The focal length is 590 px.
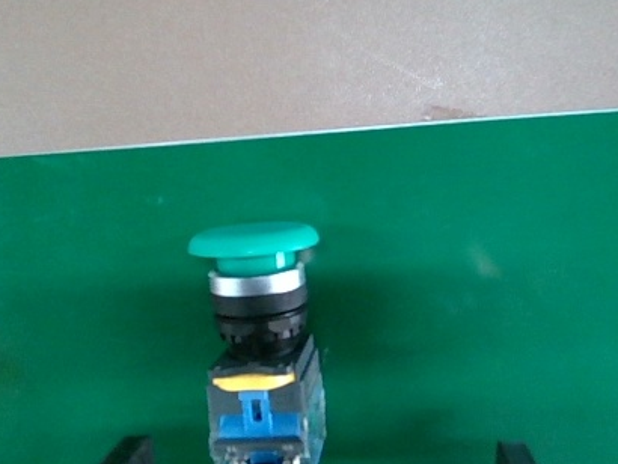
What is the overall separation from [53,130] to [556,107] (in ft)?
0.747

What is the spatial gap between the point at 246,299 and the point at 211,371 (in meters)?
0.023

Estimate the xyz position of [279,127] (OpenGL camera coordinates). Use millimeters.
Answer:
(-13, 47, -266)

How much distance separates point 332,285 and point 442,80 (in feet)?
0.377

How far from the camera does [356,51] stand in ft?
0.847

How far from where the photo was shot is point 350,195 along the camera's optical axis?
0.193 m

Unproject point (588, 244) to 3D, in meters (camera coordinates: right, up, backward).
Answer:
(0.093, -0.004, -0.184)

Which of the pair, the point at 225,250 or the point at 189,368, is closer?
the point at 225,250

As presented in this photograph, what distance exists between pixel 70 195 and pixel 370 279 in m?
0.105

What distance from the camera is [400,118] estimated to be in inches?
10.17

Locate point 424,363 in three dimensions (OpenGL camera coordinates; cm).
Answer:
(3.9, -4.5, -19.5)

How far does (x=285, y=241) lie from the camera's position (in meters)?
0.177

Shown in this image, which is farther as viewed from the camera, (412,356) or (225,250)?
(412,356)

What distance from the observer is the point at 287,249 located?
0.174 m

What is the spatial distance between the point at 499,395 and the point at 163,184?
13.4cm

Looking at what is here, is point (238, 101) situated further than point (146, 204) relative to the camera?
Yes

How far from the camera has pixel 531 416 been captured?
19.1 cm

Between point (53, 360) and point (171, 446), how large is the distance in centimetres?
5.1

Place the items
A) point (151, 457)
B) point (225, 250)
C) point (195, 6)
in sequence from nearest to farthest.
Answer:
point (151, 457)
point (225, 250)
point (195, 6)

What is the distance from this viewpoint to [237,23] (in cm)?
26.4

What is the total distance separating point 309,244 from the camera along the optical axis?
18.9 cm

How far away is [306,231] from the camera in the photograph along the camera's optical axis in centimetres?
19.0

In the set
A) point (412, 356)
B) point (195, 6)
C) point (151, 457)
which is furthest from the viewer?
point (195, 6)
